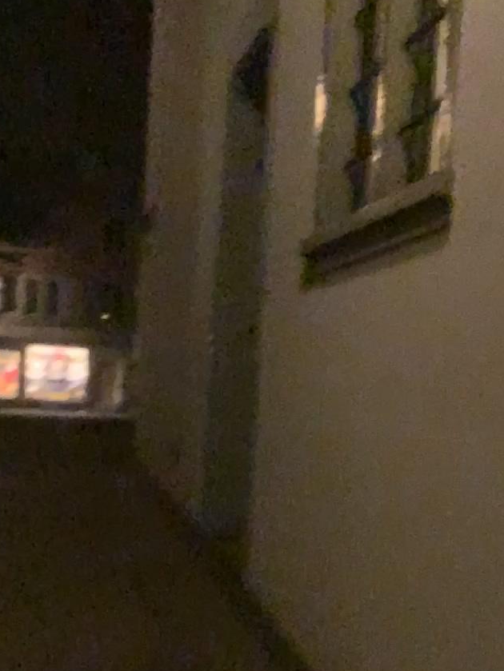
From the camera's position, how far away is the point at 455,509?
10.5 ft

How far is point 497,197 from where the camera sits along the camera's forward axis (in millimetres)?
3134

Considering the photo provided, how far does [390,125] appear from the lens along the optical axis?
439cm

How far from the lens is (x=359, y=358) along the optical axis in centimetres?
434

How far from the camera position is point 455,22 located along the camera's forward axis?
3509mm
